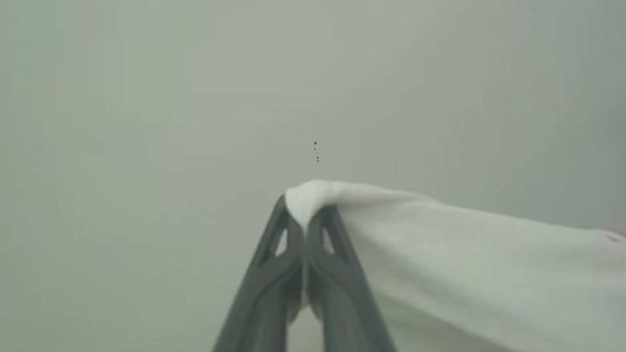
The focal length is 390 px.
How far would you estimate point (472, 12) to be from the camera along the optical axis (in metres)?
0.431

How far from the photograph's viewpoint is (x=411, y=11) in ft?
1.385

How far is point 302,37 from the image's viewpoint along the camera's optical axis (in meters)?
0.410

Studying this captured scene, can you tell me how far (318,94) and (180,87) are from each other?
0.466 feet

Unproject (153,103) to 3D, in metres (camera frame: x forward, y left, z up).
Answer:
(0.397, 0.162, 0.074)

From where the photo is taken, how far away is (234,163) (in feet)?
1.369

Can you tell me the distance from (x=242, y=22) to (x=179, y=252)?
9.89 inches

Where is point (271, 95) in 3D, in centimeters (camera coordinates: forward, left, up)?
(41.3, 4.4, 8.5)

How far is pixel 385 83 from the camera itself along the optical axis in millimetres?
429

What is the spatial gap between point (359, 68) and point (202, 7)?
17.3cm

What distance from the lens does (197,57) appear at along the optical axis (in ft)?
1.303

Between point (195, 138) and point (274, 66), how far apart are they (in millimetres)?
112

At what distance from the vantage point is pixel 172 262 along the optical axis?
0.422 m

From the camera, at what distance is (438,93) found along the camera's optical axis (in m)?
0.438

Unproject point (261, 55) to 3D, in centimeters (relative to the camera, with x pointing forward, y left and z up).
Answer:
(40.6, 5.4, 12.5)

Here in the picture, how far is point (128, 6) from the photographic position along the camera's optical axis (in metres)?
0.382

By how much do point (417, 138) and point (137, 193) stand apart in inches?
12.19

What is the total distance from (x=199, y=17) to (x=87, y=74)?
0.408 feet
